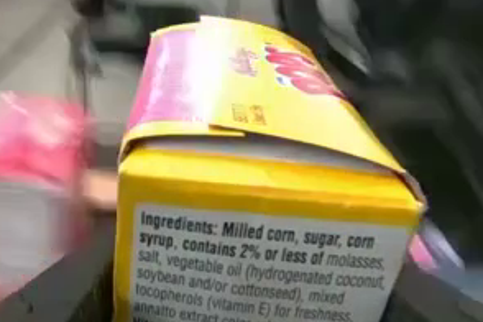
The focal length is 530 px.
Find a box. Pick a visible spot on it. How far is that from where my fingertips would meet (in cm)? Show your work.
Where the fingertips would meet: pixel (223, 247), depth ≈ 11.0 cm
Box: pixel (260, 248), depth ≈ 7.3 cm
Forward = object depth − fingertip depth = 7.3 − 11.0 = -3.7 cm
Right of the fingertips ≈ 0.2 cm
Down from the fingertips ≈ -0.6 cm
Distance = √(forward² + right² + down²) = √((-3.7)² + 0.2² + (-0.6)²) = 3.8 cm
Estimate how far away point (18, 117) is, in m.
0.24
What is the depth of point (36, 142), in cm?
22.1
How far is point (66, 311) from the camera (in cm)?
6.9
